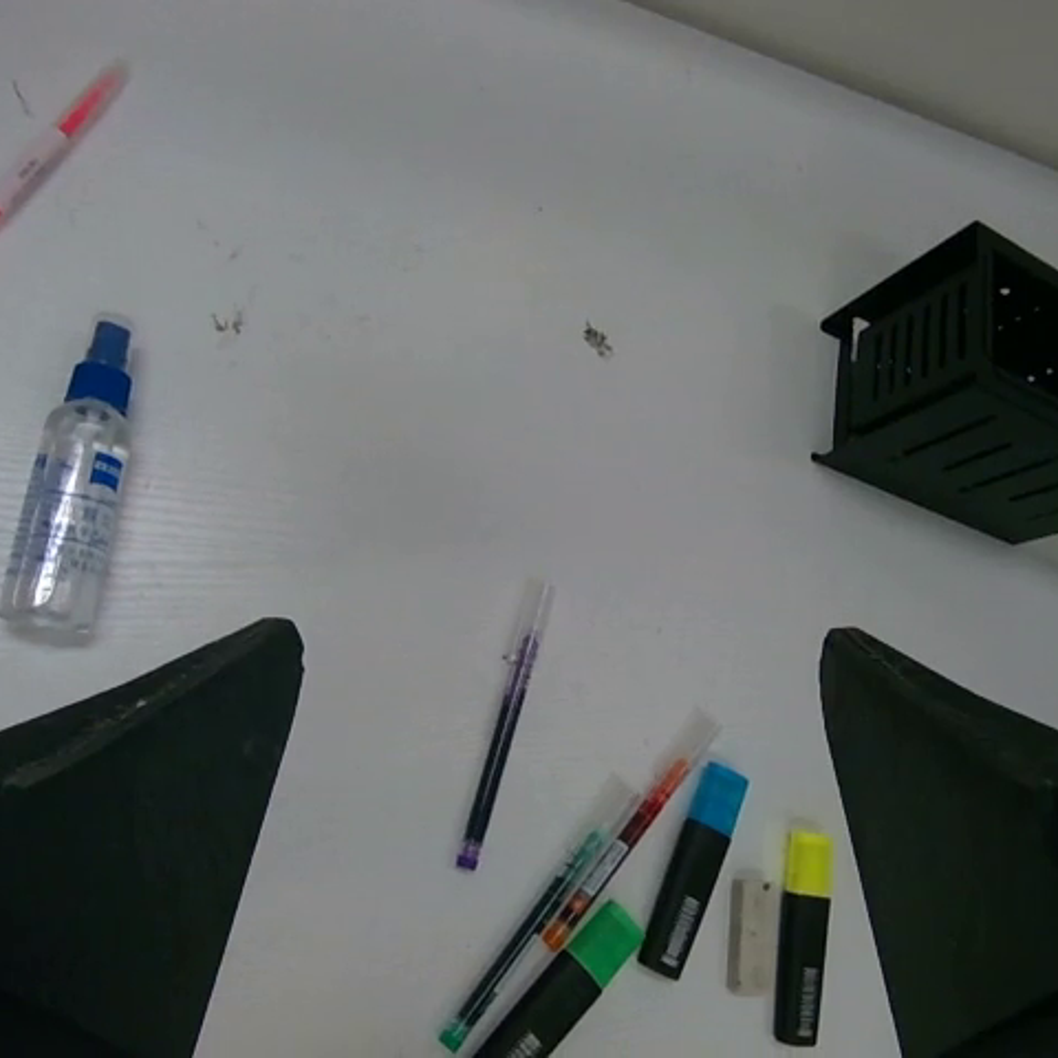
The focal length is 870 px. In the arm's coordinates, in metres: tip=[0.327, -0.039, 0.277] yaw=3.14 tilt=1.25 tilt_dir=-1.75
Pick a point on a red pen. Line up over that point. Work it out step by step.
Red pen: pixel (49, 148)
Where the gripper would land: (291, 752)
Error right in the image ≈ -0.136 m
Error up in the image ≈ 0.260 m
Image right, in the arm's axes = (cos(yaw), sin(yaw)) = (cos(3.14), sin(3.14)) = (-1.000, 0.002)
Image up, in the arm's axes = (-sin(yaw), cos(yaw)) = (-0.002, -1.000)
Move = error right × image right + error up × image up = -0.136 × (-1.000, 0.002) + 0.260 × (-0.002, -1.000) = (0.135, -0.260) m
New position = tip + move = (0.327, -0.039) + (0.135, -0.260) = (0.462, -0.299) m
Distance to move = √(0.135² + (-0.260)²) = 0.293 m
Lined up to begin with (within 0.02 m)? 0.293 ≥ 0.02, so no
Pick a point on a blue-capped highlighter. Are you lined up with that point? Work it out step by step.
Blue-capped highlighter: pixel (710, 825)
Where the gripper would land: (291, 752)
Error right in the image ≈ 0.205 m
Error up in the image ≈ -0.029 m
Image right, in the arm's axes = (cos(yaw), sin(yaw)) = (cos(3.14), sin(3.14)) = (-1.000, 0.002)
Image up, in the arm's axes = (-sin(yaw), cos(yaw)) = (-0.002, -1.000)
Move = error right × image right + error up × image up = 0.205 × (-1.000, 0.002) + (-0.029) × (-0.002, -1.000) = (-0.205, 0.029) m
New position = tip + move = (0.327, -0.039) + (-0.205, 0.029) = (0.122, -0.010) m
Distance to move = √((-0.205)² + 0.029²) = 0.207 m
Lined up (within 0.02 m)? 0.207 ≥ 0.02, so no
